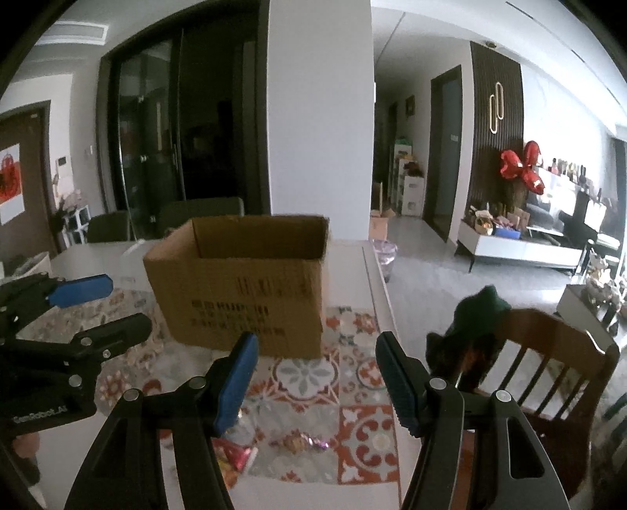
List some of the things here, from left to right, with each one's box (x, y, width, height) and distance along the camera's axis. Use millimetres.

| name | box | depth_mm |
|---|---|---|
| patterned table runner | [20, 289, 379, 195] | 258 |
| cardboard box | [144, 216, 184, 143] | 250 |
| dark dining chair | [158, 197, 87, 40] | 740 |
| red candy wrapper | [212, 438, 46, 35] | 175 |
| cardboard box | [369, 211, 20, 29] | 1849 |
| trash bin | [371, 239, 27, 44] | 1701 |
| blue box | [494, 226, 27, 13] | 1683 |

